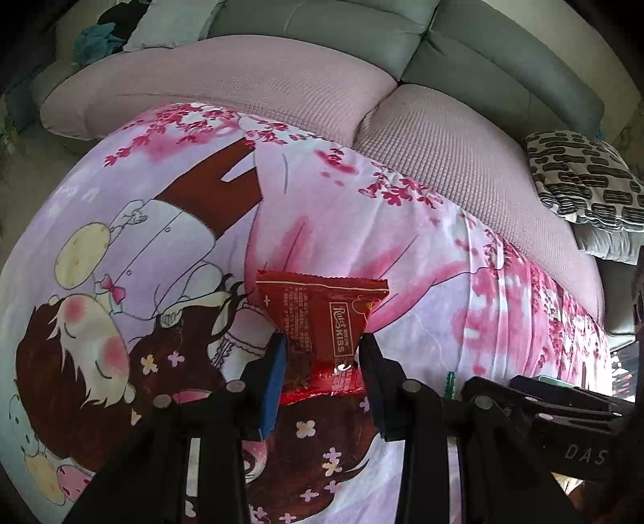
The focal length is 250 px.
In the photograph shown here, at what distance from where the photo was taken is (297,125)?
0.992 ft

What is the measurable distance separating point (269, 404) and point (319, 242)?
0.134 meters

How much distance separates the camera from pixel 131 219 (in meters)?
0.156

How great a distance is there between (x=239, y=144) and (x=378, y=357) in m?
0.239

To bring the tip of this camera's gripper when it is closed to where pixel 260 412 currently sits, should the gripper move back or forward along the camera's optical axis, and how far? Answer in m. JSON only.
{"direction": "back", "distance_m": 0.061}

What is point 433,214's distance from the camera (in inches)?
9.36

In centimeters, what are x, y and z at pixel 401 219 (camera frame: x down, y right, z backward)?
(-5.6, 7.7, -22.3)

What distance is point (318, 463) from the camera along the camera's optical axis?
0.125 meters

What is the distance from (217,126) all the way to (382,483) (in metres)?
0.373

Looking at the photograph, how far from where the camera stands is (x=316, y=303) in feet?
0.384

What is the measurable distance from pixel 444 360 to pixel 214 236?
7.90 inches

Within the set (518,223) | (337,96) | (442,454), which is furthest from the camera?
(337,96)

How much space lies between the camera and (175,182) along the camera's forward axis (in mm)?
181

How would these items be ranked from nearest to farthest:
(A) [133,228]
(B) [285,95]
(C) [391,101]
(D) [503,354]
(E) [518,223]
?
1. (A) [133,228]
2. (D) [503,354]
3. (E) [518,223]
4. (B) [285,95]
5. (C) [391,101]

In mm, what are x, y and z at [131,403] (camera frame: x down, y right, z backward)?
(84, -126, -111)

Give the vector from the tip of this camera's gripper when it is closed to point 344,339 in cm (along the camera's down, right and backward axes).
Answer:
(-0.7, 1.1, 2.1)

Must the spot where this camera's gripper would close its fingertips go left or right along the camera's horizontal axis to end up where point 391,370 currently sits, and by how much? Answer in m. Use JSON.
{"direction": "right", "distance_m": 0.027}

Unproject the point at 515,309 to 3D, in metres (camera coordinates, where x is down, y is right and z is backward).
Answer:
(0.036, 0.217, -0.211)

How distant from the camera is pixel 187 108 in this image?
24.0cm

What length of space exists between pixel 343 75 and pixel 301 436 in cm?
62.4

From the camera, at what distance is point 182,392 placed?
0.125 meters

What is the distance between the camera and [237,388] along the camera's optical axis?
0.076 metres

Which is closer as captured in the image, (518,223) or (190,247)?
(190,247)

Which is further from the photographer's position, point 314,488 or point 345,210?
point 345,210

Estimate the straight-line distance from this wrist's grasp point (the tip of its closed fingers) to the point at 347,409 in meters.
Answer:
0.055

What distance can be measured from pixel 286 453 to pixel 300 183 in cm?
21.4

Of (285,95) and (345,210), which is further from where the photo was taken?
(285,95)
